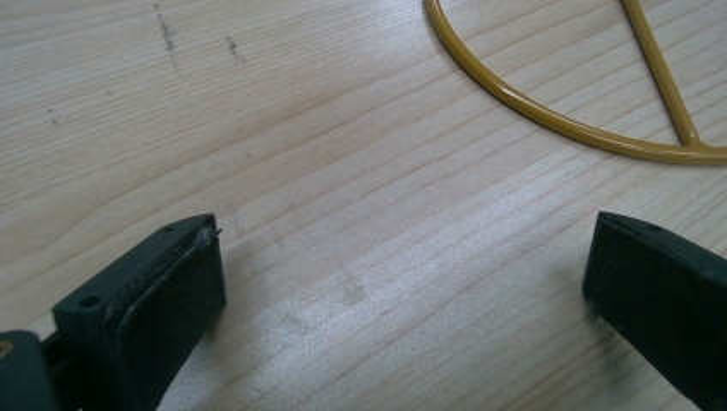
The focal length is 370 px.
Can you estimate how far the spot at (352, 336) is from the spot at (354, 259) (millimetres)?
approximately 25 mm
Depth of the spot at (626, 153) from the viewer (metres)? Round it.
approximately 0.15 m
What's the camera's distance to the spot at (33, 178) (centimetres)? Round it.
approximately 14 cm
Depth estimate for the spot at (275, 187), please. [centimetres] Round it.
approximately 14 cm
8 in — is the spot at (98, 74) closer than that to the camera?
yes
